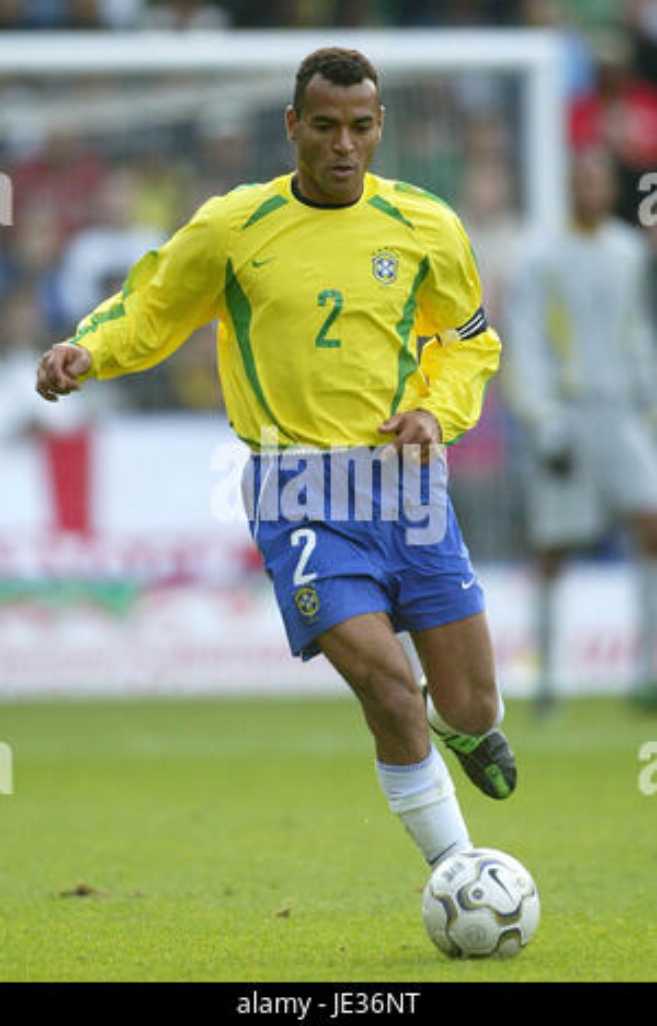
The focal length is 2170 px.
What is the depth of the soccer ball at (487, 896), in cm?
548.8
